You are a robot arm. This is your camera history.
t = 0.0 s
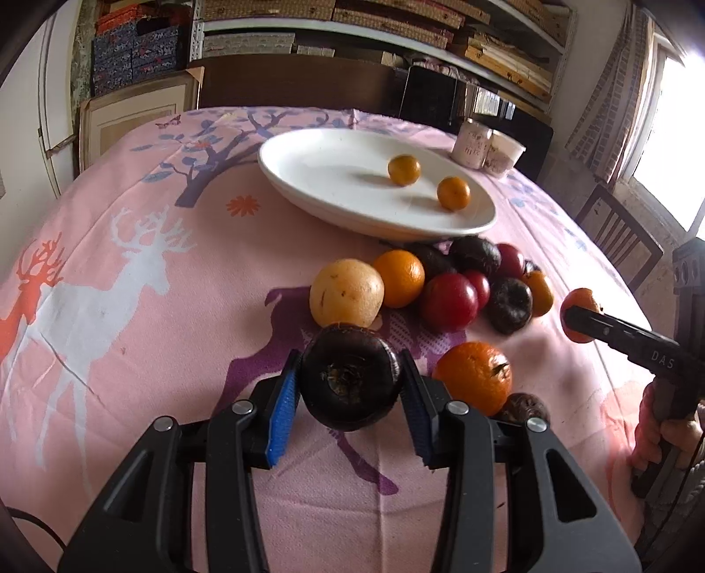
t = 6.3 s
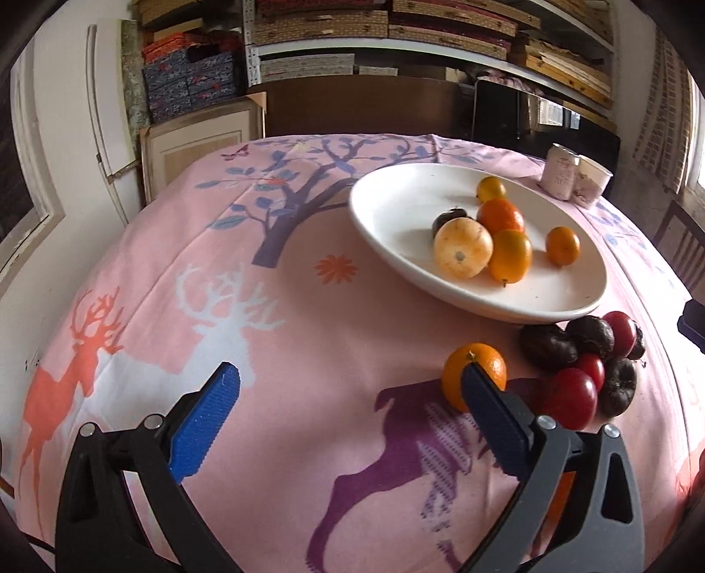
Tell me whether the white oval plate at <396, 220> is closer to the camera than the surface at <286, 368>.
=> nope
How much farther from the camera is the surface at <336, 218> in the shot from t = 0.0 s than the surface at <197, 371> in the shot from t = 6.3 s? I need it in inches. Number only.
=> 1.4
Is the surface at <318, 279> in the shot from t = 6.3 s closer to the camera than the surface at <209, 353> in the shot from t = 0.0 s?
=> nope
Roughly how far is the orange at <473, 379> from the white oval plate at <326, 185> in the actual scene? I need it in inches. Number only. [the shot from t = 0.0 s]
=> 8.8
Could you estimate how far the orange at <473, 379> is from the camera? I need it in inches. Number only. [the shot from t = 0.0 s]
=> 4.5
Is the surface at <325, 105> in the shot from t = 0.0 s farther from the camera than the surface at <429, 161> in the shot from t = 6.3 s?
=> yep
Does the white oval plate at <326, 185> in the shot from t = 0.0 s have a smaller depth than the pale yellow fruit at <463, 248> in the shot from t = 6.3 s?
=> nope
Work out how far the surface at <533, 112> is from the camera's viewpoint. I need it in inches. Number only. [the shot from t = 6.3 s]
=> 30.3
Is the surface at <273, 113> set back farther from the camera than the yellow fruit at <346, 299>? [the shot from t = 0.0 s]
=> yep
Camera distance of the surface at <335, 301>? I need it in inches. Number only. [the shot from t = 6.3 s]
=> 7.4
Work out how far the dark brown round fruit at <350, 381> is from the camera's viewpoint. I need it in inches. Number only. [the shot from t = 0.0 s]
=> 3.9
